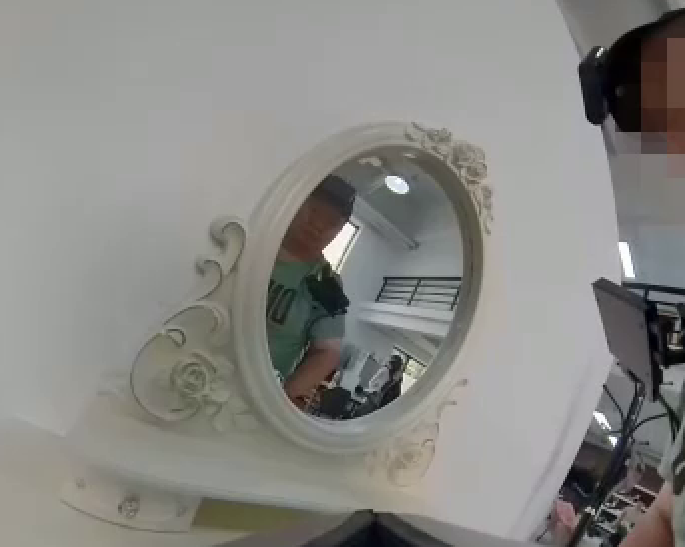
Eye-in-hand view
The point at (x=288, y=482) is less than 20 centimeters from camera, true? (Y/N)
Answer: N
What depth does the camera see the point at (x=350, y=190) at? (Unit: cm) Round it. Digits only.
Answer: 57
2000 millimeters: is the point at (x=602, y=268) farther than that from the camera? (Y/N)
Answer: N
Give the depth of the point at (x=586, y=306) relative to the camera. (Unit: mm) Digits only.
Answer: 1073
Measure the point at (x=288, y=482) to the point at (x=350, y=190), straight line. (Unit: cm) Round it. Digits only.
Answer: 52
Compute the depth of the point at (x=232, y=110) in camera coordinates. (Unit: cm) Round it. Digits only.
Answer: 48
